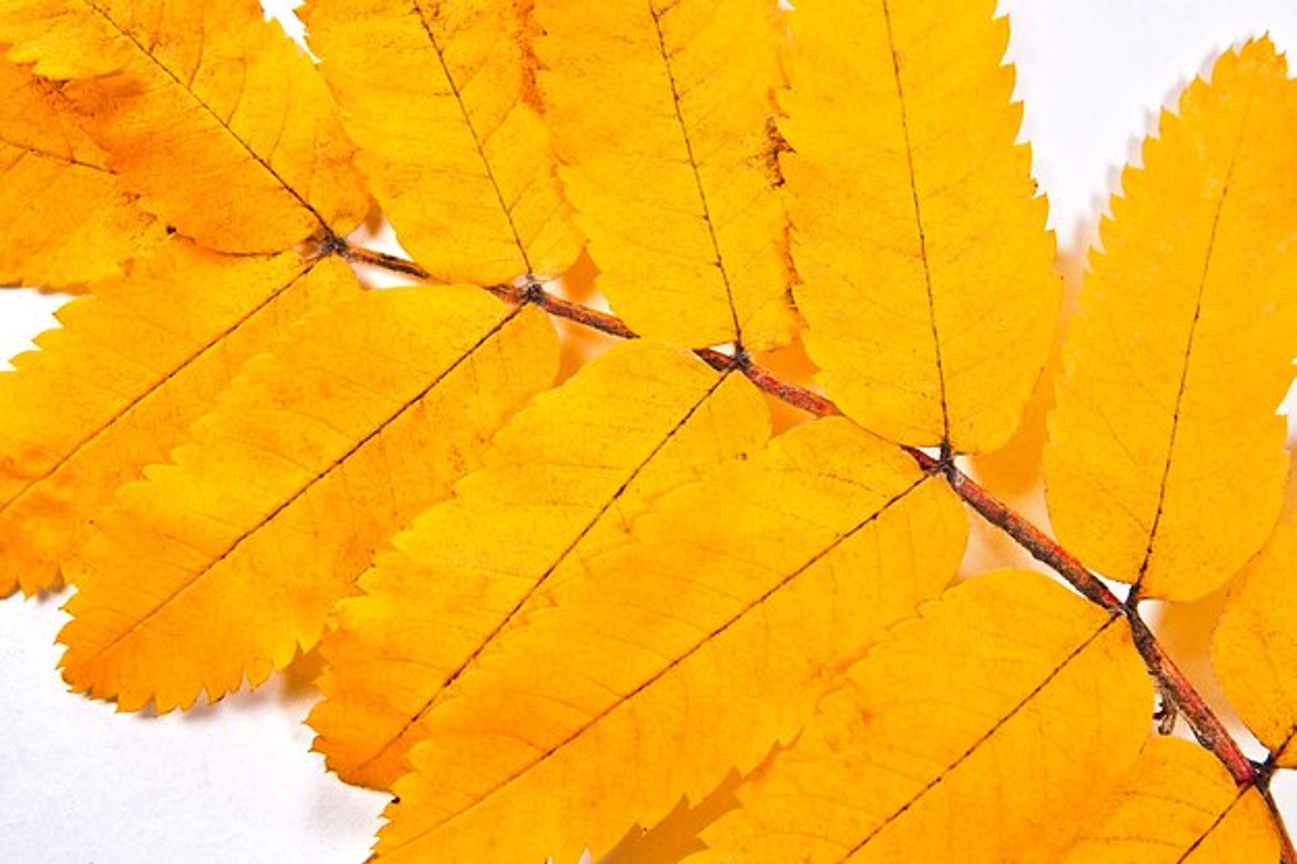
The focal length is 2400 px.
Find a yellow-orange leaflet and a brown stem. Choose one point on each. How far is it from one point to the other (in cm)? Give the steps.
Yellow-orange leaflet: at (676, 651), depth ≈ 16.6 cm
Brown stem: at (956, 481), depth ≈ 17.2 cm
Offset in the image plane ≈ 2.3 cm
Depth offset = 17.2 - 16.6 = 0.6 cm
Distance = √(offset in the image plane² + depth offset²) = √(2.3² + 0.6²) = 2.4 cm
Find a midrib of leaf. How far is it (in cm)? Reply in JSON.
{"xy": [672, 661], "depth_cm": 16.6}
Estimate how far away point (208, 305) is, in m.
0.175
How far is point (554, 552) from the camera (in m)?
0.169
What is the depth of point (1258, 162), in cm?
16.4
